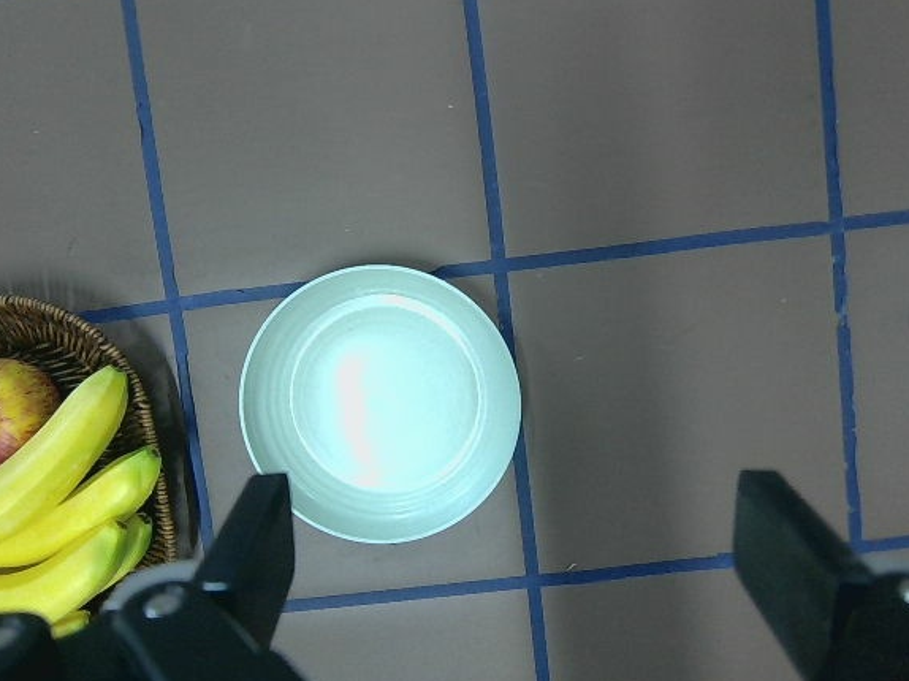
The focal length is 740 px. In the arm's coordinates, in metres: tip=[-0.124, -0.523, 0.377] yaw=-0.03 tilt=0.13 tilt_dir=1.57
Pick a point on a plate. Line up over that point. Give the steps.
Plate: at (380, 390)
Spot straight below the gripper: (491, 327)
Offset right in the picture: about -0.079 m
Offset up in the picture: about -0.046 m
Picture right, in the arm's axes = (cos(yaw), sin(yaw)) = (cos(-0.03), sin(-0.03)) = (1.000, -0.030)
Picture up, in the arm's axes = (-sin(yaw), cos(yaw)) = (0.030, 1.000)
Move = offset right * picture right + offset up * picture up = -0.079 * (1.000, -0.030) + (-0.046) * (0.030, 1.000) = (-0.080, -0.044) m
New position = tip + move = (-0.124, -0.523) + (-0.080, -0.044) = (-0.204, -0.567) m
Length of the move = sqrt((-0.080)^2 + (-0.044)^2) = 0.091 m
Lined up before the move (within 0.02 m)? 0.091 >= 0.02, so no
